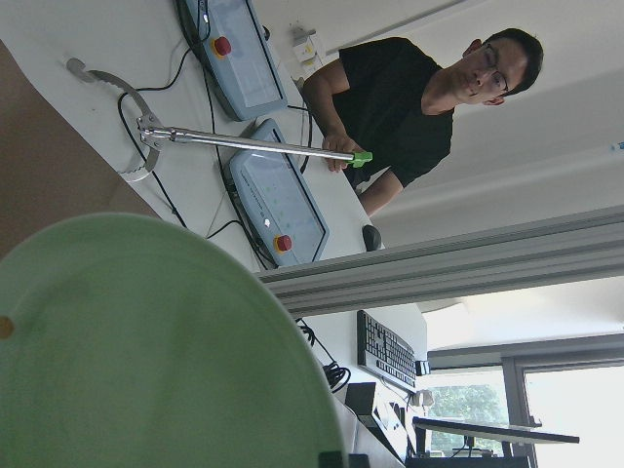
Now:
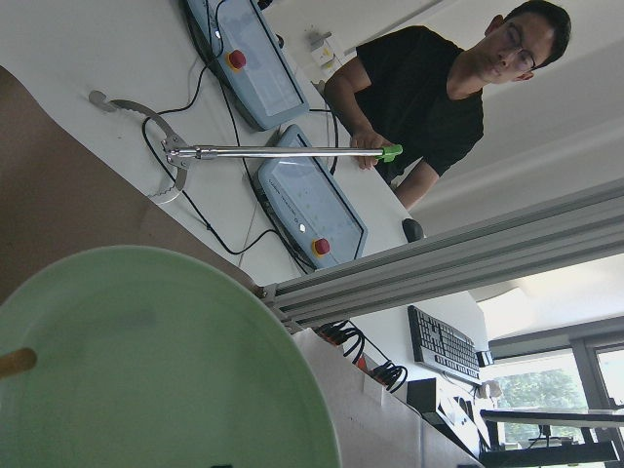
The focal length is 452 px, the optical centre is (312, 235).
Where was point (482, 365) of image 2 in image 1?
[419, 374]
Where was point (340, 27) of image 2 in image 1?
[326, 26]
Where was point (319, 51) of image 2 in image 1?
[301, 47]
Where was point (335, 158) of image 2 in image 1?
[307, 157]
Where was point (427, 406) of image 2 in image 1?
[364, 408]
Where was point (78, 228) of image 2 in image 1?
[45, 199]
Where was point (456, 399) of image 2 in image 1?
[392, 404]
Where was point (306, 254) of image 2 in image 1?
[268, 249]
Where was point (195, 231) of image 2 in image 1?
[161, 213]
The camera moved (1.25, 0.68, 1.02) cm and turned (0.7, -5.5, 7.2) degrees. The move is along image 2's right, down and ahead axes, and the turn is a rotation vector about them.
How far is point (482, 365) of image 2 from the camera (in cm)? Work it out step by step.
Same point in image 1: (419, 374)
Lens distortion: small
Corrected for the turn = (419, 374) rotated by (-0.7, 5.5, -7.2) degrees = (484, 367)
Shift in x = 484 − 482 = 2 px, too small to triangulate
Depth ≈ 146.6 cm
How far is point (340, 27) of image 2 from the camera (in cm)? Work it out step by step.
Same point in image 1: (326, 26)
Lens distortion: small
Corrected for the turn = (326, 26) rotated by (-0.7, 5.5, -7.2) degrees = (343, 29)
Shift in x = 343 − 340 = 3 px, too small to triangulate
Depth ≈ 220.0 cm
